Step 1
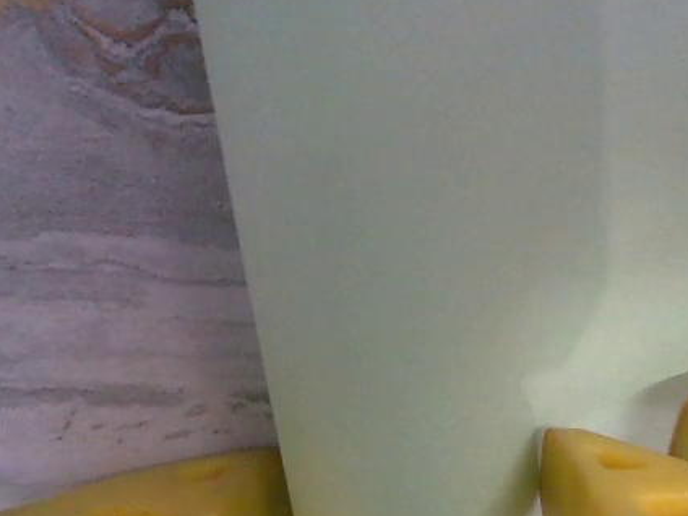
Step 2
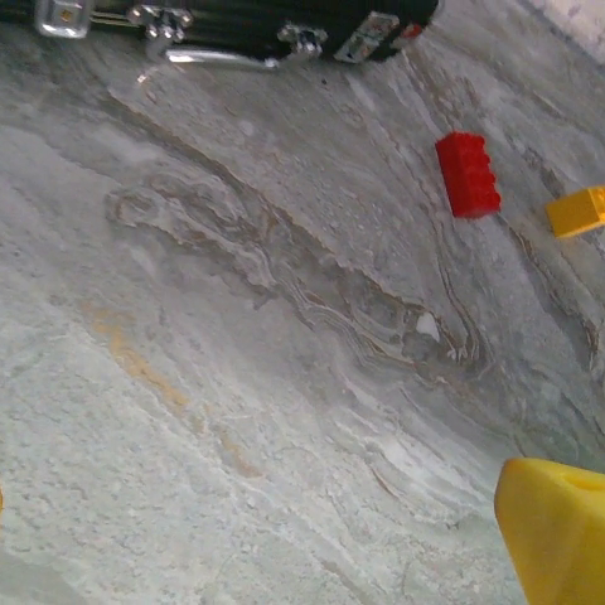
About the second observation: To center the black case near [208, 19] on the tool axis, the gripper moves 2.0 cm to the left and 9.6 cm up.
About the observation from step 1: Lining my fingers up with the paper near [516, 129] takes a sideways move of 1.4 cm to the right.
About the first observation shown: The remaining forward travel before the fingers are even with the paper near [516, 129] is 0.9 cm.
